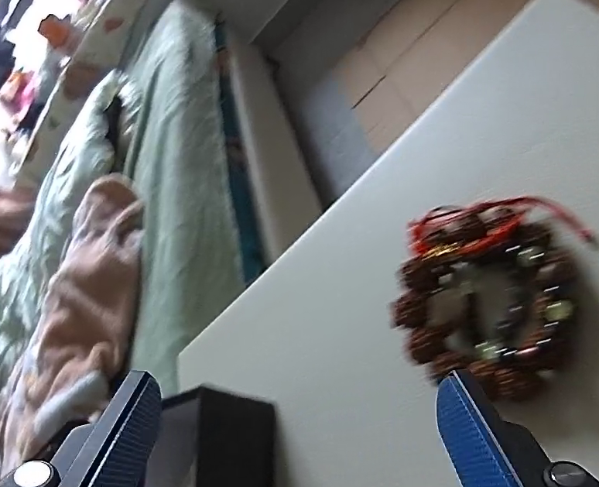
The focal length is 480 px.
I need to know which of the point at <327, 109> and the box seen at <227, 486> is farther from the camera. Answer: the point at <327, 109>
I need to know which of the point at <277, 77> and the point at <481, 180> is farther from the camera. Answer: the point at <277, 77>
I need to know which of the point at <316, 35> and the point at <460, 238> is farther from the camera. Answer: the point at <316, 35>
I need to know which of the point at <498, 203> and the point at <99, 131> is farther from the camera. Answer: the point at <99, 131>
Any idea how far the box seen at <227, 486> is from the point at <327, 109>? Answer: approximately 1.142 m
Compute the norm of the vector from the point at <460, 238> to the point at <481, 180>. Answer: approximately 0.050 m
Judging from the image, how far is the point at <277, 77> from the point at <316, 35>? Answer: approximately 0.202 m
